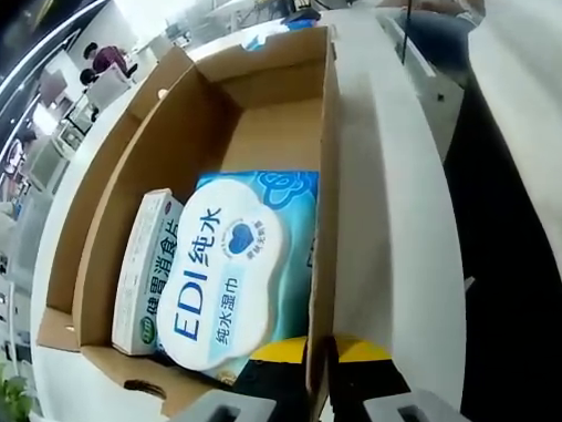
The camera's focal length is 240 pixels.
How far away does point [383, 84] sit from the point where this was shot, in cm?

24.3

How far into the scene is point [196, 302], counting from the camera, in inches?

4.4

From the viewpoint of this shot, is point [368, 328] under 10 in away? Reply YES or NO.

YES.

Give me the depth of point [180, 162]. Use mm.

215

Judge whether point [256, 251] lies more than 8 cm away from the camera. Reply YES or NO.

YES.

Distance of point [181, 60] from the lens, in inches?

8.7

